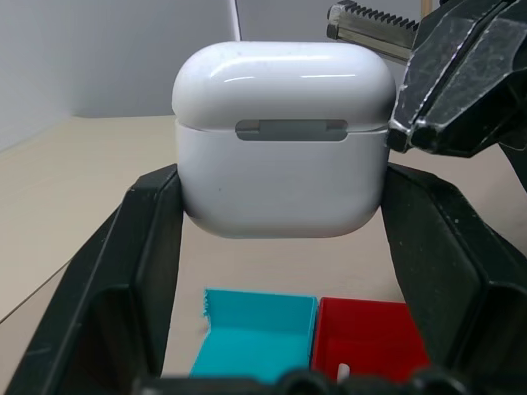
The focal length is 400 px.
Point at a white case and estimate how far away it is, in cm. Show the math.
Position in the image: (283, 140)
Edge pixels: (177, 140), (385, 140)
Size in pixels = 385 - 177 = 208 px
Physical size ≈ 4.4 cm
Distance = focal length × physical size / size in pixels = 400 × 4.4 / 208 = 8.5 cm
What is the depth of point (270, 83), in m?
0.08
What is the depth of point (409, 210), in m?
0.08
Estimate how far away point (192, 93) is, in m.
0.08
